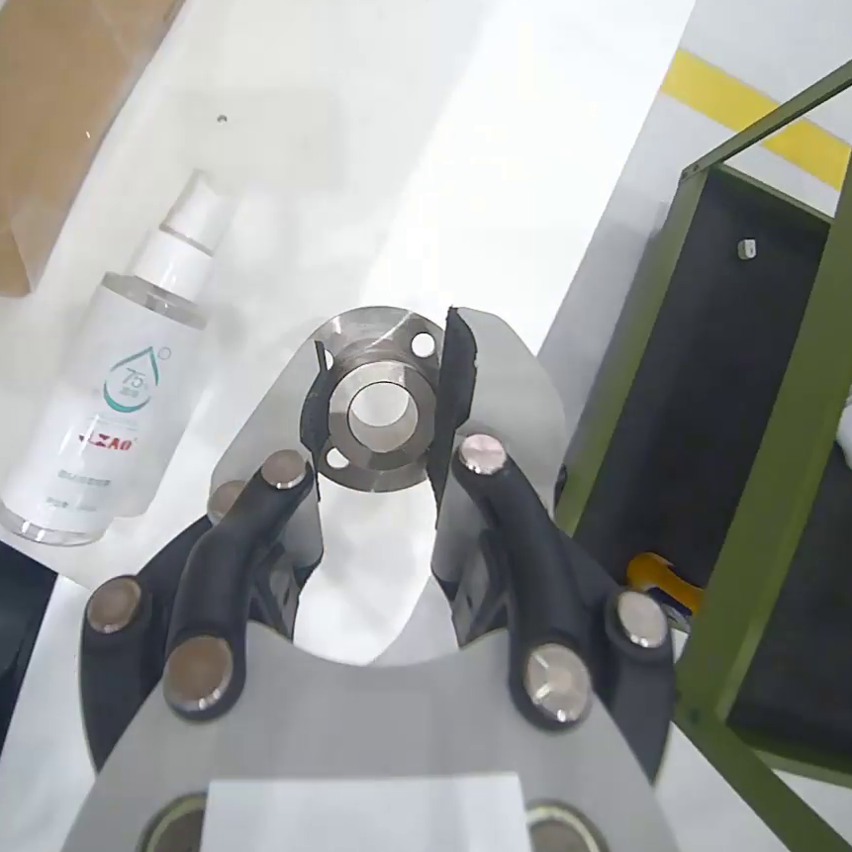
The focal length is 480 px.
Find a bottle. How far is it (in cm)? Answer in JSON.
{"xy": [92, 458], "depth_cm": 16.6}
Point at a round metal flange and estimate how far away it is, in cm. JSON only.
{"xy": [373, 346], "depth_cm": 12.2}
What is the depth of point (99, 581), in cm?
19.7
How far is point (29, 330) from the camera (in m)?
0.199
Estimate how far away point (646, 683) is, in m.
0.060
